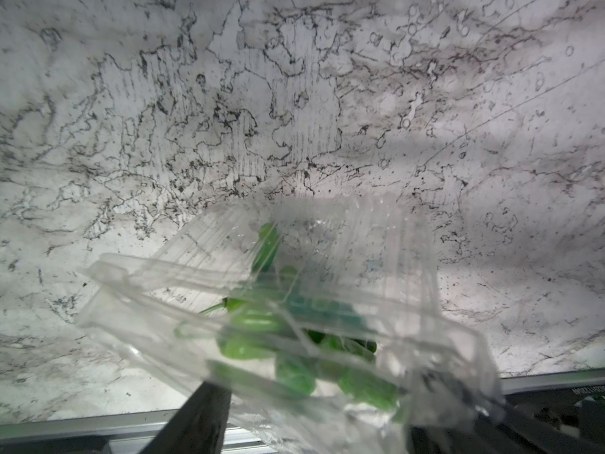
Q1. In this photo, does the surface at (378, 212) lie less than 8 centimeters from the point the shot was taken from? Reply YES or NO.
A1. NO

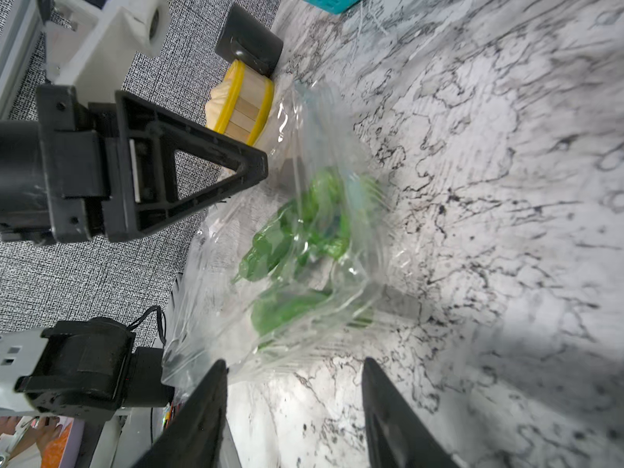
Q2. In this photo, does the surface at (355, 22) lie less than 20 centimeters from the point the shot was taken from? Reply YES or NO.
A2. NO

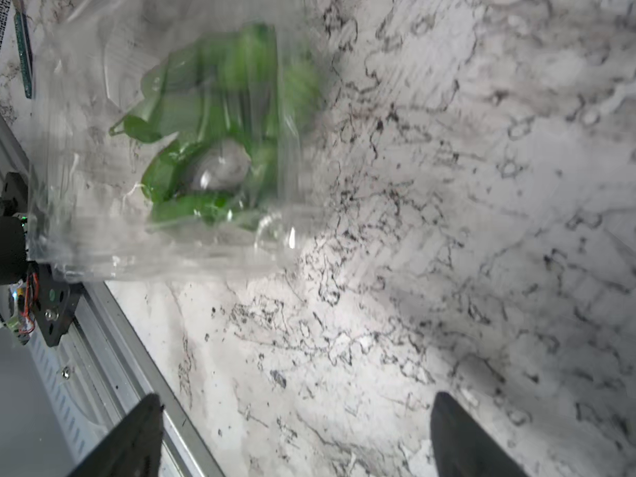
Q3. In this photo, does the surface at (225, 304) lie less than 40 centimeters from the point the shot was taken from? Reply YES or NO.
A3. YES

